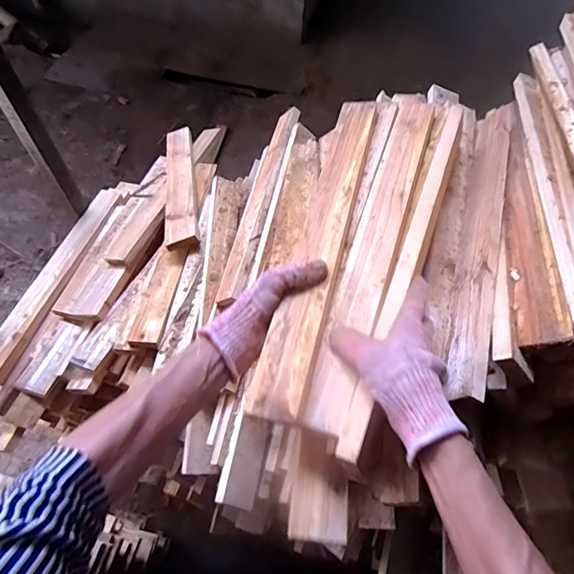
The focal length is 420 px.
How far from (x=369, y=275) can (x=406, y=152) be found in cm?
21.5

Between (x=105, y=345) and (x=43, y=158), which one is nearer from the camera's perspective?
(x=105, y=345)

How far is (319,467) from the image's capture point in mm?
419

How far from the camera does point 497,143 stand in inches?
22.96

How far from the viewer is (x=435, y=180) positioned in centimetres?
50.9

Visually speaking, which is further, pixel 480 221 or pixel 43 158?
pixel 43 158

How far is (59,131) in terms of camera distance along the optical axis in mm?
1914

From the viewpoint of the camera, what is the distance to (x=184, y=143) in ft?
3.609

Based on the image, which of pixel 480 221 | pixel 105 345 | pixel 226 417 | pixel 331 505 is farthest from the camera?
pixel 105 345

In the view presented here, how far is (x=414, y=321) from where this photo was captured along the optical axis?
0.394 m

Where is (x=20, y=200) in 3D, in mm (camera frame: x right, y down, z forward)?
(-1121, -370, 1852)

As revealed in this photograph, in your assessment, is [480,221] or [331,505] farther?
[480,221]

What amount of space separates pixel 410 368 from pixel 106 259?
726 millimetres

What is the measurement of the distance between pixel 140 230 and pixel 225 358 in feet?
1.912

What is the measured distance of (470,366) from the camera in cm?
40.6

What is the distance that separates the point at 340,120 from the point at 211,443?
0.526 m

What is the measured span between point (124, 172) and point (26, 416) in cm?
137.1

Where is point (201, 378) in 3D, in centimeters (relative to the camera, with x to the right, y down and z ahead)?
(-8.2, 8.8, 42.5)

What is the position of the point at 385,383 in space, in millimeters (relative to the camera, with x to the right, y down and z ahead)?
(83, 79, 348)

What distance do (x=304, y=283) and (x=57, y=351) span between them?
596 mm

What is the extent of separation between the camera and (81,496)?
353 mm

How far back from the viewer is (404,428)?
0.333 m

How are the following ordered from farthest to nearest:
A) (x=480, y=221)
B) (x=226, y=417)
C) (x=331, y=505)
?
(x=226, y=417) > (x=480, y=221) > (x=331, y=505)
